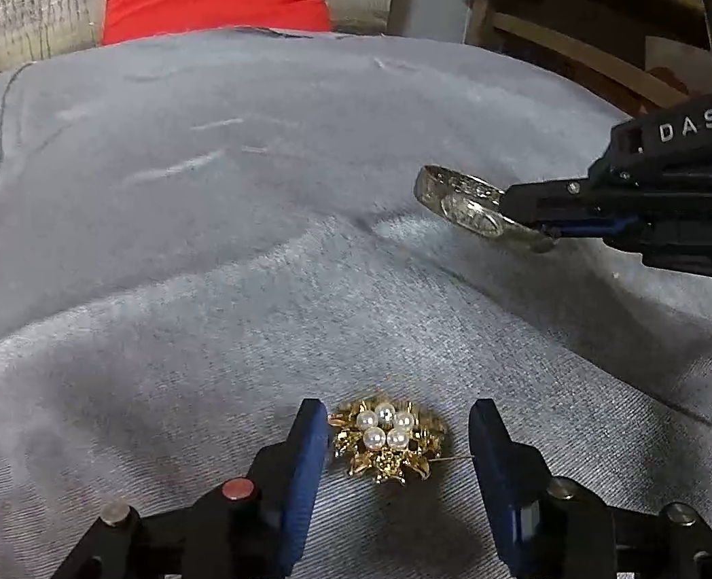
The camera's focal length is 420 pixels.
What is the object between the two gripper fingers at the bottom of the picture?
A gold brooch with pearls
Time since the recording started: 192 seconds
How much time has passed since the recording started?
192 seconds have passed since the recording started.
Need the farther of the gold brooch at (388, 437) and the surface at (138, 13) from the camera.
surface at (138, 13)
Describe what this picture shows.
A robot gripper's fingers are on either side of a gold and pearl brooch on grey fabric, while another robot arm holds a shiny metal band above the cloth.
